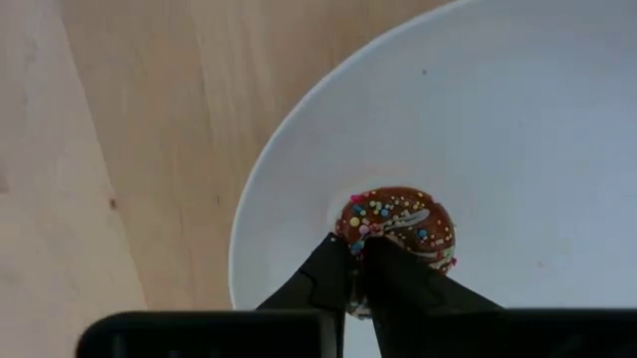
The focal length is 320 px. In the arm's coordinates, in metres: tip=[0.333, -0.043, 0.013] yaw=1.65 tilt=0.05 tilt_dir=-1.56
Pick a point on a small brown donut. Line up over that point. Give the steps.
Small brown donut: at (399, 224)
Spot straight below the gripper: (349, 215)
Gap right in the picture ≈ 0.015 m
Gap up in the picture ≈ 0.009 m, ignoring height (the point only appears below the landing spot because of the viewpoint)
Picture right, in the arm's axes = (cos(yaw), sin(yaw)) = (cos(1.65), sin(1.65)) = (-0.079, 0.997)
Picture up, in the arm's axes = (-sin(yaw), cos(yaw)) = (-0.997, -0.079)
Move = gap right * picture right + gap up * picture up = 0.015 * (-0.079, 0.997) + 0.009 * (-0.997, -0.079) = (-0.010, 0.014) m
Goal = tip + move = (0.333, -0.043) + (-0.010, 0.014) = (0.323, -0.029) m
Length of the move = sqrt((-0.010)^2 + 0.014^2) = 0.017 m
Lined up already (within 0.02 m)? 0.017 < 0.02, so yes
